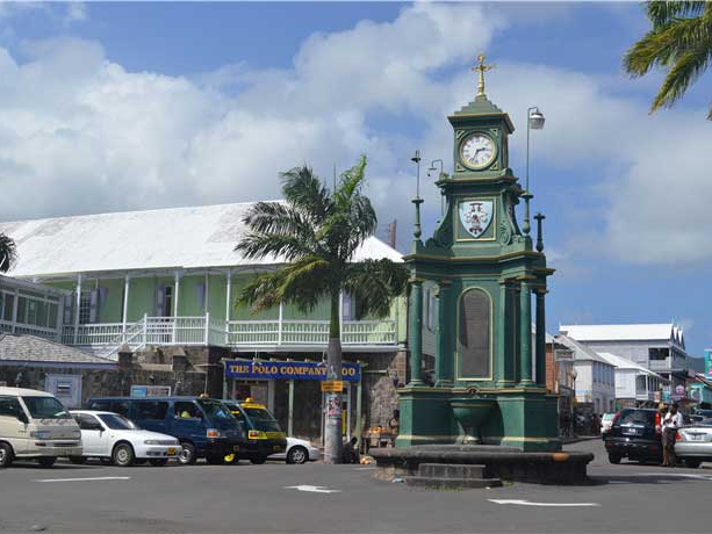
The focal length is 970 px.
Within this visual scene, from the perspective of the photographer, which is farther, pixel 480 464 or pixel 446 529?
pixel 480 464

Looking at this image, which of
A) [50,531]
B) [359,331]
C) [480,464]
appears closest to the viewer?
[50,531]

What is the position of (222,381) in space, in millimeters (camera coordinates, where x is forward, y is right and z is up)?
(34508, -4737, -4057)

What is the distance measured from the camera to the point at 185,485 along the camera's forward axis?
1639cm

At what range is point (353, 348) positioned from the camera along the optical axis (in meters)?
34.0

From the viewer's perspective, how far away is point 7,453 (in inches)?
814

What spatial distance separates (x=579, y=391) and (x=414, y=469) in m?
59.3

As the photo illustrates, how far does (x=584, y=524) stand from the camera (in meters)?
11.5

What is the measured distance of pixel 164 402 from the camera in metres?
25.2

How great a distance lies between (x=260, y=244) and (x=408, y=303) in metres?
6.11

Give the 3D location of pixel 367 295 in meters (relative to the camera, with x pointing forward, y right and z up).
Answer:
(27.27, 0.32, -0.80)

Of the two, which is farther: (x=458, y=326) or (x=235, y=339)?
(x=235, y=339)

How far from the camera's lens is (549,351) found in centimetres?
6366

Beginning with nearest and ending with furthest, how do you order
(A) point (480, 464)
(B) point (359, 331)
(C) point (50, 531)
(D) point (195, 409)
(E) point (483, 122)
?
(C) point (50, 531) → (A) point (480, 464) → (E) point (483, 122) → (D) point (195, 409) → (B) point (359, 331)

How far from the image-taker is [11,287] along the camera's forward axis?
3560 centimetres

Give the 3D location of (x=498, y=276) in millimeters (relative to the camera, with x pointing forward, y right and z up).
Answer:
(19238, 2815, -194)

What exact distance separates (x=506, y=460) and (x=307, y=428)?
18.9 metres

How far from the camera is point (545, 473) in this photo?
1690 cm

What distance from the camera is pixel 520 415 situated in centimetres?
1805

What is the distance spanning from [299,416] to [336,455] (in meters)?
8.20

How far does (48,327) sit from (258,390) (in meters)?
8.84

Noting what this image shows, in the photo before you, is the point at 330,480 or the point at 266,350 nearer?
the point at 330,480

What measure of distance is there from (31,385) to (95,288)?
939 cm
